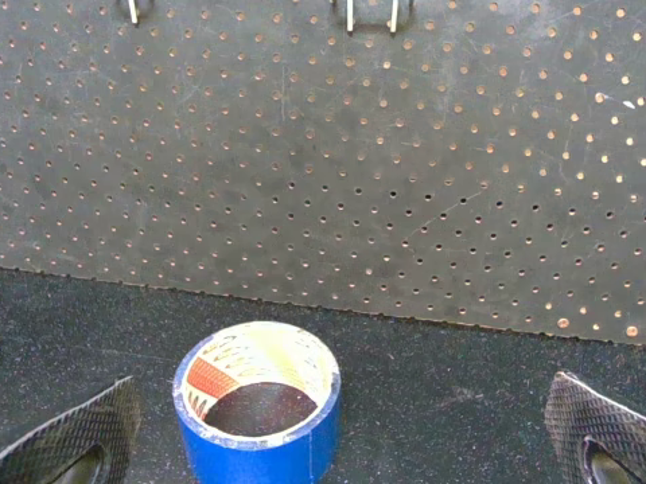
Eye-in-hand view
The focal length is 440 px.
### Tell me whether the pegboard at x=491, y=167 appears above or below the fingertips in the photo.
In the photo, the pegboard at x=491, y=167 is above the fingertips.

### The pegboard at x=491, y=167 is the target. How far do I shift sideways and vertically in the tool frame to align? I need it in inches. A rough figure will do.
Right: 4 inches, then down: 1 inch.

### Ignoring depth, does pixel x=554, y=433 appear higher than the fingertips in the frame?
No.

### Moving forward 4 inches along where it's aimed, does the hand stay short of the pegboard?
Yes.

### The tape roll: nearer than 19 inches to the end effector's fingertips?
Yes.

